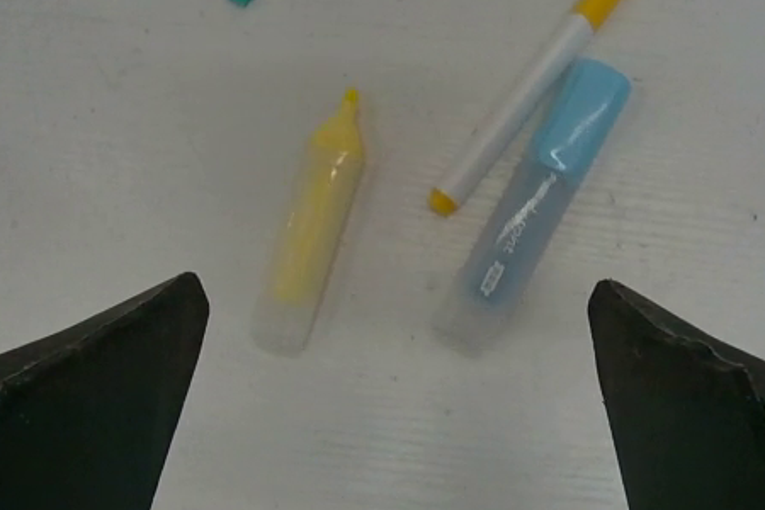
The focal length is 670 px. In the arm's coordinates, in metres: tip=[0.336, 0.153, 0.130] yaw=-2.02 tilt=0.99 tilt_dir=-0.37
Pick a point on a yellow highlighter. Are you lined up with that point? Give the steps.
Yellow highlighter: pixel (334, 160)
Spot straight below the gripper: (442, 294)
Offset right in the image ≈ -0.041 m
Offset up in the image ≈ 0.051 m
Image right, in the arm's axes = (cos(yaw), sin(yaw)) = (cos(-2.02), sin(-2.02)) = (-0.434, -0.901)
Image up, in the arm's axes = (-sin(yaw), cos(yaw)) = (0.901, -0.434)
Move = offset right · image right + offset up · image up = -0.041 · (-0.434, -0.901) + 0.051 · (0.901, -0.434) = (0.064, 0.015) m
Target = tip + move = (0.336, 0.153) + (0.064, 0.015) = (0.400, 0.168) m
Distance to move = √(0.064² + 0.015²) = 0.066 m
Lined up (within 0.02 m)? 0.066 ≥ 0.02, so no
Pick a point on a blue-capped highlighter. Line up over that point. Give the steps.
Blue-capped highlighter: pixel (493, 279)
Spot straight below the gripper: (442, 294)
Offset right in the image ≈ 0.019 m
Offset up in the image ≈ 0.006 m
Image right, in the arm's axes = (cos(yaw), sin(yaw)) = (cos(-2.02), sin(-2.02)) = (-0.434, -0.901)
Image up, in the arm's axes = (-sin(yaw), cos(yaw)) = (0.901, -0.434)
Move = offset right · image right + offset up · image up = 0.019 · (-0.434, -0.901) + 0.006 · (0.901, -0.434) = (-0.003, -0.020) m
Target = tip + move = (0.336, 0.153) + (-0.003, -0.020) = (0.333, 0.133) m
Distance to move = √((-0.003)² + (-0.020)²) = 0.02022 m
Lined up to begin with (within 0.02 m)? 0.02022 ≥ 0.02, so no
